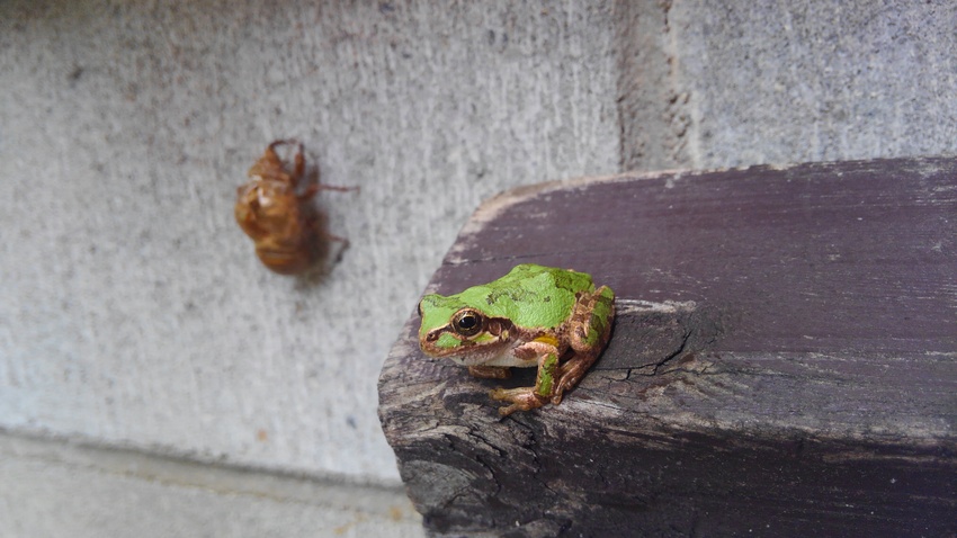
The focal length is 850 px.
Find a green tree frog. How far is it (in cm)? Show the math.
Pixel: (522, 331)
Opposite edges: (419, 333), (610, 326)
Apparent span = √((610 − 419)² + (333 − 326)²) = 191 px
Physical span ≈ 2.7 cm
Depth = focal length × physical span ÷ apparent span = 850 × 2.7 ÷ 191 = 12.0 cm
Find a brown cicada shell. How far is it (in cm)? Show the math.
Pixel: (282, 212)
Opposite edges: (269, 144), (294, 274)
Apparent span = √((294 − 269)² + (274 − 144)²) = 132 px
Physical span ≈ 3.4 cm
Depth = focal length × physical span ÷ apparent span = 850 × 3.4 ÷ 132 = 21.9 cm
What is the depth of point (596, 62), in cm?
18.1
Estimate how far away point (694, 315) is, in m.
0.118
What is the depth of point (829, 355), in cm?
10.7
